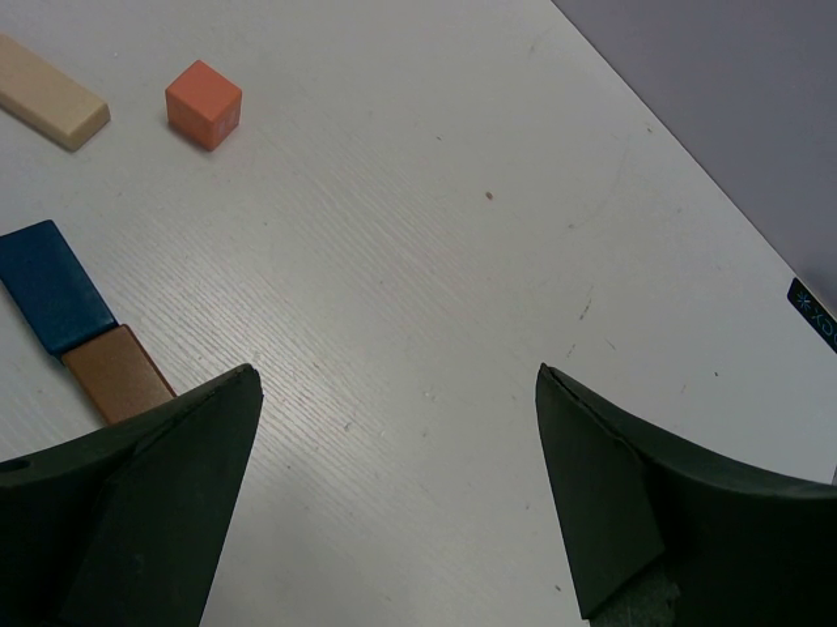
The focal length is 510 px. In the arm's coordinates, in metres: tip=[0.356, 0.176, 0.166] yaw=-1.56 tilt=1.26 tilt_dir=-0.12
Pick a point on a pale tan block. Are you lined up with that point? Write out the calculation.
Pale tan block: pixel (39, 94)
Spot straight below the gripper: (301, 436)
Gap right in the picture ≈ -0.153 m
Gap up in the picture ≈ 0.162 m
Picture right, in the arm's axes = (cos(yaw), sin(yaw)) = (cos(-1.56), sin(-1.56)) = (0.011, -1.000)
Picture up, in the arm's axes = (-sin(yaw), cos(yaw)) = (1.000, 0.011)
Move = gap right · picture right + gap up · picture up = -0.153 · (0.011, -1.000) + 0.162 · (1.000, 0.011) = (0.160, 0.155) m
Goal = tip + move = (0.356, 0.176) + (0.160, 0.155) = (0.516, 0.331) m
Length of the move = √(0.160² + 0.155²) = 0.223 m
Lined up (within 0.02 m)? 0.223 ≥ 0.02, so no
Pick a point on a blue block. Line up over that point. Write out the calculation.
Blue block: pixel (59, 301)
Spot straight below the gripper: (301, 436)
Gap right in the picture ≈ -0.119 m
Gap up in the picture ≈ 0.049 m
Picture right, in the arm's axes = (cos(yaw), sin(yaw)) = (cos(-1.56), sin(-1.56)) = (0.011, -1.000)
Picture up, in the arm's axes = (-sin(yaw), cos(yaw)) = (1.000, 0.011)
Move = gap right · picture right + gap up · picture up = -0.119 · (0.011, -1.000) + 0.049 · (1.000, 0.011) = (0.048, 0.120) m
Goal = tip + move = (0.356, 0.176) + (0.048, 0.120) = (0.404, 0.296) m
Length of the move = √(0.048² + 0.120²) = 0.129 m
Lined up before the move (within 0.02 m)? 0.129 ≥ 0.02, so no
